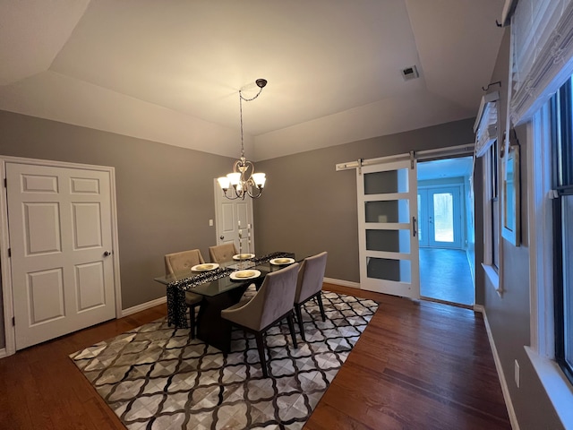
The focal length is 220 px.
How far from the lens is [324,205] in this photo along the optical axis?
161 inches

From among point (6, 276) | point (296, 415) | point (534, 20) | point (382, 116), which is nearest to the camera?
point (534, 20)

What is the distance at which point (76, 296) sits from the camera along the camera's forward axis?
2695 mm

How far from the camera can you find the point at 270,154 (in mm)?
4574

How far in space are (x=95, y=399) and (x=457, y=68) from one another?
163 inches

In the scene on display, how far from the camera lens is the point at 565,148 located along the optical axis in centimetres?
95

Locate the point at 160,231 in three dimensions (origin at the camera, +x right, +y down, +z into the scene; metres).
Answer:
(-1.95, 0.26, 3.46)

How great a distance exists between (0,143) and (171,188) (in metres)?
1.71

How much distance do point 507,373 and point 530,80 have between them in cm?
187

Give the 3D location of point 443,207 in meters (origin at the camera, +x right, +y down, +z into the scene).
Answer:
(5.14, -0.25, 7.30)

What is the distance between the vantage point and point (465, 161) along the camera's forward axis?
484cm

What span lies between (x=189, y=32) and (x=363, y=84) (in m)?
1.88

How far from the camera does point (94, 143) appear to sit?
282cm

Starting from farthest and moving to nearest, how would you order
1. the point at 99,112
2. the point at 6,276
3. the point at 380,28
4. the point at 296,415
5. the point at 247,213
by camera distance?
the point at 247,213 > the point at 99,112 > the point at 6,276 > the point at 380,28 > the point at 296,415

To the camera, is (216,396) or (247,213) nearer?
(216,396)

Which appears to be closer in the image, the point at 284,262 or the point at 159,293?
the point at 284,262

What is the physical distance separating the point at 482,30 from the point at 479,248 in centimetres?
236

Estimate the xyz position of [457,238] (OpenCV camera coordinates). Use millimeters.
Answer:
(5414, 753, 7094)

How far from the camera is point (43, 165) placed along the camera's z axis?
97.0 inches

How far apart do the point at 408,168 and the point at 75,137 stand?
14.3ft

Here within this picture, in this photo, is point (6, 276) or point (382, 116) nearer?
point (6, 276)

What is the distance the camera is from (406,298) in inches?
130

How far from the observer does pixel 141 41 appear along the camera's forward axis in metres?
1.84
